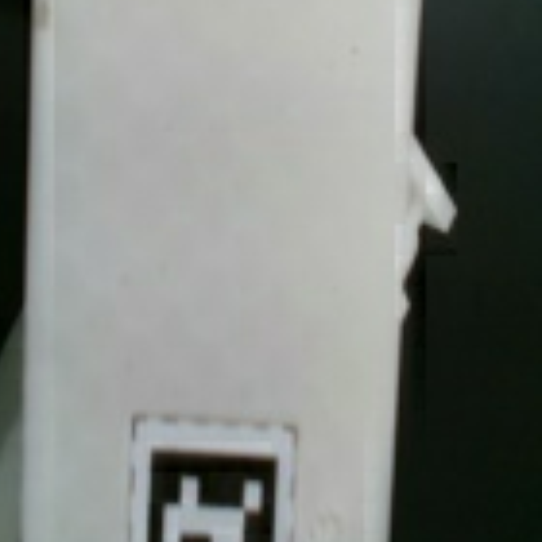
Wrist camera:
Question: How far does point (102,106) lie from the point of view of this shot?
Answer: 8.8 centimetres

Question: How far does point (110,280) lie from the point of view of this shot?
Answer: 9.1 centimetres

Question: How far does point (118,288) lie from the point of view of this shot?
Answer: 9.1 centimetres

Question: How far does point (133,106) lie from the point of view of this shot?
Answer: 8.9 centimetres

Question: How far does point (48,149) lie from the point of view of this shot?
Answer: 8.7 centimetres

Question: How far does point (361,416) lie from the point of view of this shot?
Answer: 9.9 centimetres

